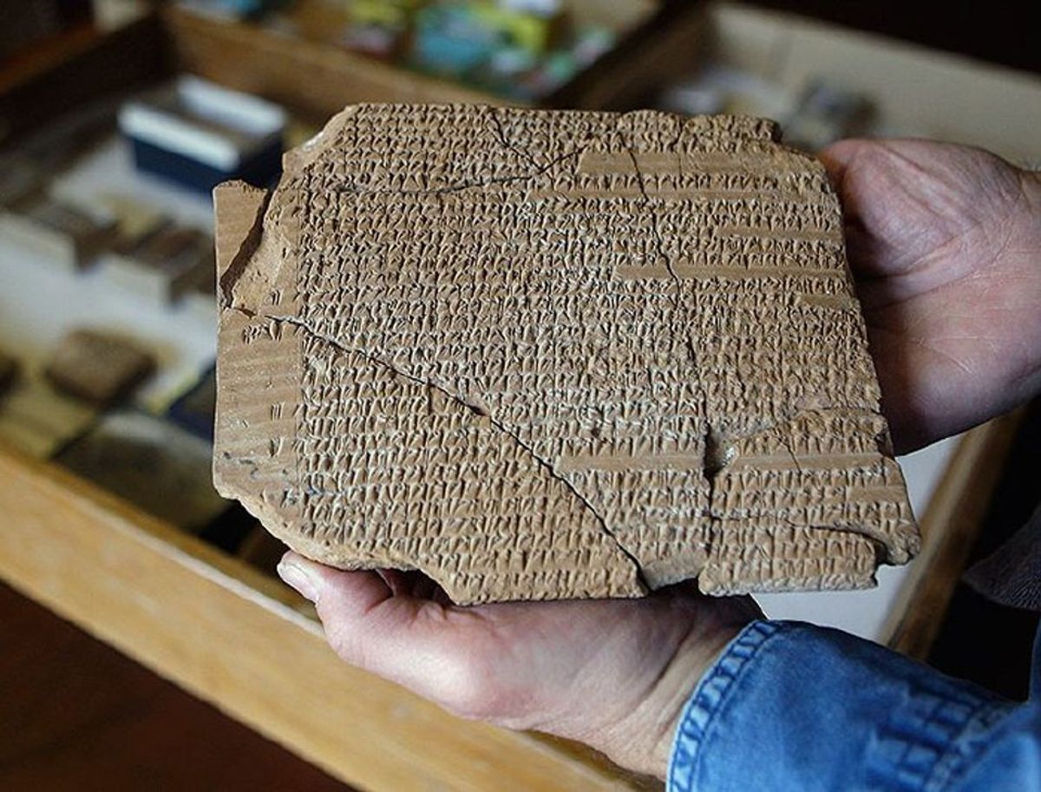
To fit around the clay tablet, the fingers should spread 20.5 cm.
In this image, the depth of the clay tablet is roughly 53.2 cm.
